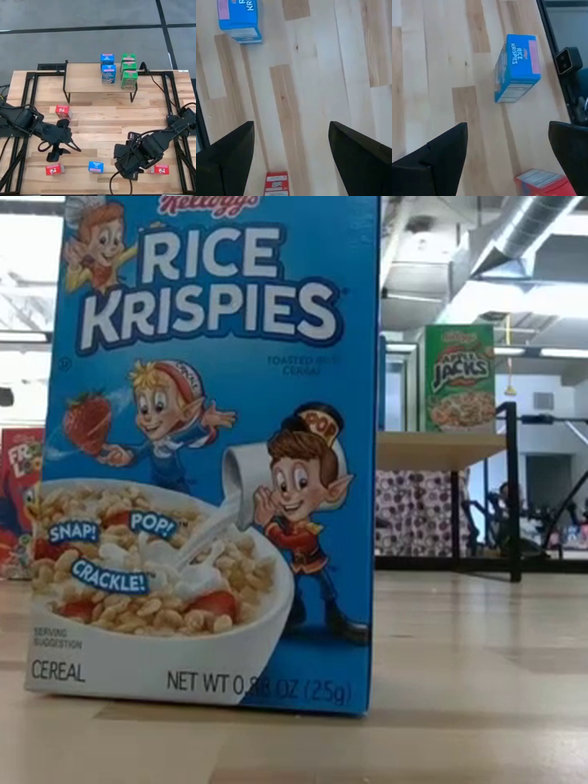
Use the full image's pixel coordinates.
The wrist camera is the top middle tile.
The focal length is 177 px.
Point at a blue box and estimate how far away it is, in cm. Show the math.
Location: (239, 19)
Opposite edges: (218, 21), (258, 21)
Size in the image = 258 - 218 = 40 px
Physical size: about 4.5 cm
Distance from the camera = focal length * physical size / size in the image = 177 * 4.5 / 40 = 19.9 cm
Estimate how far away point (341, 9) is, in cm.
30.7
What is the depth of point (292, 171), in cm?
34.9
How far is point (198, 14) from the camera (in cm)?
31.1
